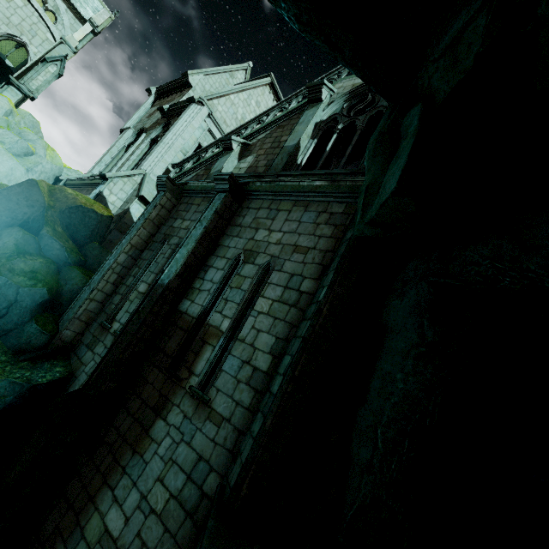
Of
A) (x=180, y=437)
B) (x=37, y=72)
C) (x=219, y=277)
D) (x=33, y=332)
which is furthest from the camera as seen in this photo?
(x=37, y=72)

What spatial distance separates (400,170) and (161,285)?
5622 millimetres

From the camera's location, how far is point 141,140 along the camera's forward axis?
17.1 metres

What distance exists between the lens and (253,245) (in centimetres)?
675

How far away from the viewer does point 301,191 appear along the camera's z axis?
21.9ft

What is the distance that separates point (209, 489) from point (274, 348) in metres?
2.35

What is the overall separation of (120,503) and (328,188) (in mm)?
7215

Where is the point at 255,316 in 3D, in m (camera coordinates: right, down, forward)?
(-0.39, 0.87, 5.60)

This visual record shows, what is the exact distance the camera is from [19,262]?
7531mm

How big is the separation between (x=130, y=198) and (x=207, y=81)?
38.2ft

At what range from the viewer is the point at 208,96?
15336mm

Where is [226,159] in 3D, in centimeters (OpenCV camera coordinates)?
(-192, -466, 1108)

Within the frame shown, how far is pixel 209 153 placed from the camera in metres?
13.0

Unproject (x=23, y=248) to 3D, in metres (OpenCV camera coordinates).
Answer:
(-7.28, -0.76, 7.96)

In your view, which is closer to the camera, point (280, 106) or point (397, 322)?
point (397, 322)

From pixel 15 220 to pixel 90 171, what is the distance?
11.5 metres

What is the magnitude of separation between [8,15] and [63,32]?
18.5ft

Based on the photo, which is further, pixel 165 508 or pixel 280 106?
pixel 280 106

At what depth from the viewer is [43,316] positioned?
779 centimetres

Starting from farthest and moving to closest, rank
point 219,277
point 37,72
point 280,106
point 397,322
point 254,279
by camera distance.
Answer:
point 37,72 → point 280,106 → point 219,277 → point 254,279 → point 397,322

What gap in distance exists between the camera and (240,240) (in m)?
7.08

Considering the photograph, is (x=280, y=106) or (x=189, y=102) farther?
(x=189, y=102)

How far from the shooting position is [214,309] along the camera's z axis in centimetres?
622
